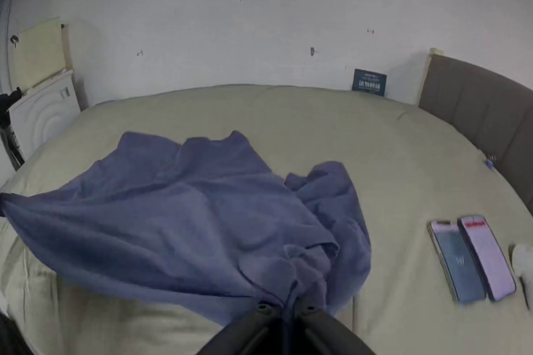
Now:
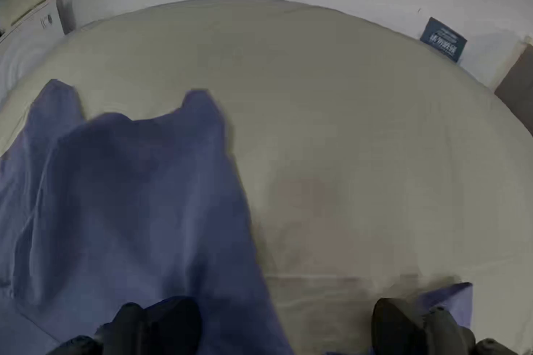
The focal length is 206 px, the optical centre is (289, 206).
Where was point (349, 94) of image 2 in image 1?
[290, 131]
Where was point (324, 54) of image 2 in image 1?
[279, 117]
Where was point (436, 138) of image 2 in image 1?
[333, 137]
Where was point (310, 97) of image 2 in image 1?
[273, 135]
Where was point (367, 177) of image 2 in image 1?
[296, 153]
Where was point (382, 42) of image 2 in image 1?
[316, 100]
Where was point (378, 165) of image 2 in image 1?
[300, 149]
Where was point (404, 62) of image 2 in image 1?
[326, 109]
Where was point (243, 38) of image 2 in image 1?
[239, 115]
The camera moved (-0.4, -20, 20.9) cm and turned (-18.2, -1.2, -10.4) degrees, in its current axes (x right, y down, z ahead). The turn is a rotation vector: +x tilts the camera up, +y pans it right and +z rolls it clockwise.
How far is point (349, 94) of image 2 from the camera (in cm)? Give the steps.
Match in image 1: (290, 131)
Lens distortion: too large to triangulate
Depth by eye: about 18.0 cm
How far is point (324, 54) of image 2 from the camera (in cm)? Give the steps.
Match in image 1: (279, 117)
Lens distortion: too large to triangulate
Depth by eye: about 22.2 cm
